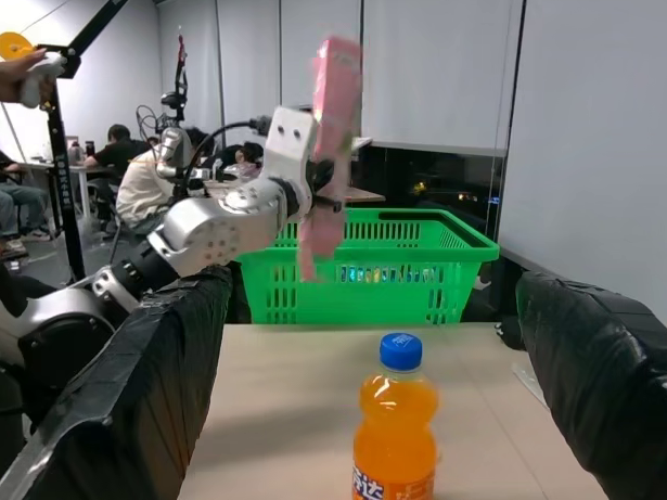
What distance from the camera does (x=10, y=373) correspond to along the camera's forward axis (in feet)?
1.017

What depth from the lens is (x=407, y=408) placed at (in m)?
0.281

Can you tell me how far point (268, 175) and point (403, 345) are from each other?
0.231 metres

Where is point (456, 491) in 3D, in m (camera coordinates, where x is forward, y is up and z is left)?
(0.343, -0.196, -0.099)

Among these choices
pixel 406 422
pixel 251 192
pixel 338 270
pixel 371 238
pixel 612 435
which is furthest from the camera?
pixel 371 238

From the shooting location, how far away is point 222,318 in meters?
0.095

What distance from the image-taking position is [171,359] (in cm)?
6.8

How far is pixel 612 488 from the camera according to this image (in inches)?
2.76

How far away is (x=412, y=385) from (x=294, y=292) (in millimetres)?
375

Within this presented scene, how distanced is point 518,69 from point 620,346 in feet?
3.949

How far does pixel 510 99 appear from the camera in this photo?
113.1cm

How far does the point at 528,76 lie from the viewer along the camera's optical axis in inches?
41.20

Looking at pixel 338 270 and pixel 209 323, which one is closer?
pixel 209 323

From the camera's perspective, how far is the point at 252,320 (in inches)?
26.05

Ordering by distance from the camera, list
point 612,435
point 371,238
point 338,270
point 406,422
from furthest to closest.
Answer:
point 371,238, point 338,270, point 406,422, point 612,435

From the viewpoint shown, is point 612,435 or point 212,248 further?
point 212,248

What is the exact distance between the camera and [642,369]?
62mm

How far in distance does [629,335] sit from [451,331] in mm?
574

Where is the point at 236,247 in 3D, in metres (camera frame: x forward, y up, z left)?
(0.376, 0.002, 0.086)

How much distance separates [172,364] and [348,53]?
44.1 centimetres

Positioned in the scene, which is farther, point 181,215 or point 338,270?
point 338,270

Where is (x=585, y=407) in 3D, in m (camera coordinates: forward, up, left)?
(0.073, -0.027, -0.043)
